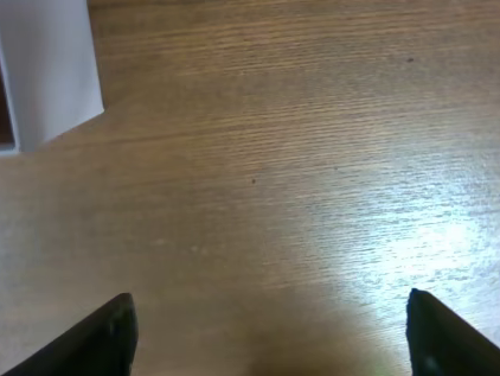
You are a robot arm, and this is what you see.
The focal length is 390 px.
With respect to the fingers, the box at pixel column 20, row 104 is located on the left.
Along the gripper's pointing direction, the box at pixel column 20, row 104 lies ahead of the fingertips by 4.7 centimetres.
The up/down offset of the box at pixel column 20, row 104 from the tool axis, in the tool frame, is 4.1 centimetres up.
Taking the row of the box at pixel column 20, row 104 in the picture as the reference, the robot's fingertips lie below it.
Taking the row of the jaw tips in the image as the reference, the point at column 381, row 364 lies below it.
